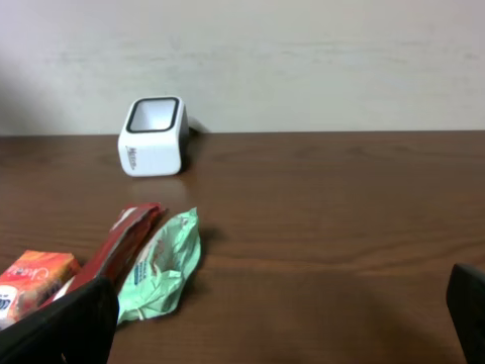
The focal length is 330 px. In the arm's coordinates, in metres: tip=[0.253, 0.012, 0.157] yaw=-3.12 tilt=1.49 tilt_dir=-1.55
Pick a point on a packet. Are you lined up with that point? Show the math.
Packet: at (167, 261)
Spot straight below the gripper: below the picture
Error right in the picture: about -0.100 m
Error up in the picture: about 0.150 m
Picture right, in the arm's axes = (cos(yaw), sin(yaw)) = (cos(-3.12), sin(-3.12)) = (-1.000, -0.022)
Picture up, in the arm's axes = (-sin(yaw), cos(yaw)) = (0.022, -1.000)
Move = error right * picture right + error up * picture up = -0.100 * (-1.000, -0.022) + 0.150 * (0.022, -1.000) = (0.103, -0.148) m
Target = tip + move = (0.253, 0.012) + (0.103, -0.148) = (0.356, -0.136) m
Length of the move = sqrt(0.103^2 + (-0.148)^2) = 0.180 m
Lined up (within 0.02 m)? 0.180 >= 0.02, so no
